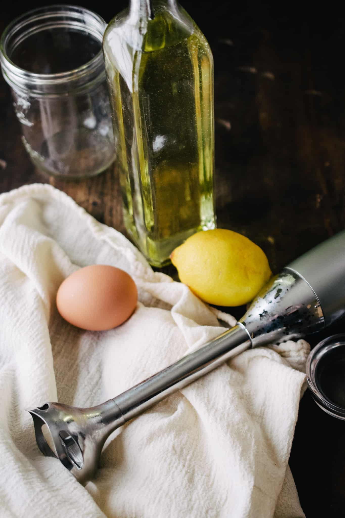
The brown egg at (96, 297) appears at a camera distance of 60.6 cm.
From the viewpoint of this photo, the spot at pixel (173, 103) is 59.3 cm away.
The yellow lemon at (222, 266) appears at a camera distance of 61.6 cm.
